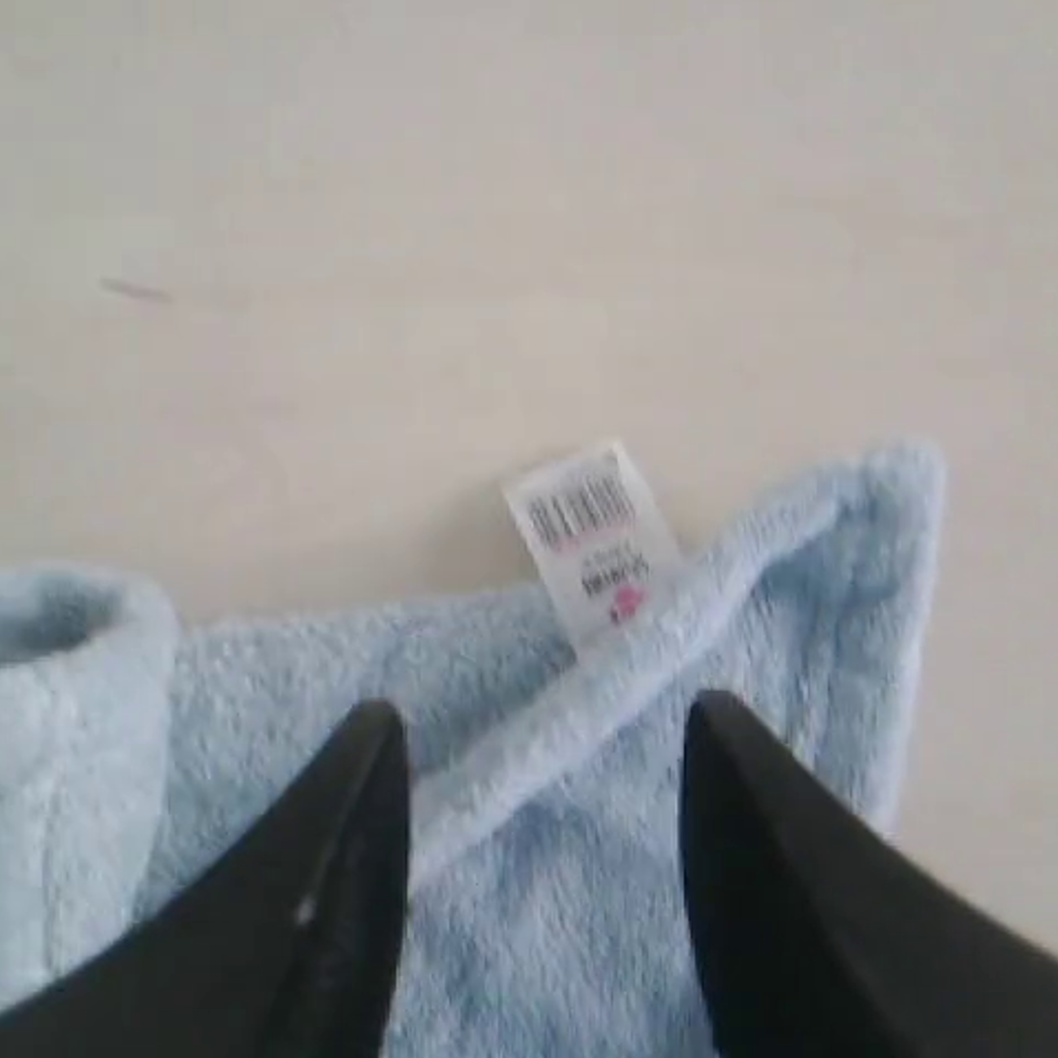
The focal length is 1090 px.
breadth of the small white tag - 1.1 inches
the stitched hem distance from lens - 8.9 inches
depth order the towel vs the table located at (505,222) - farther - the table
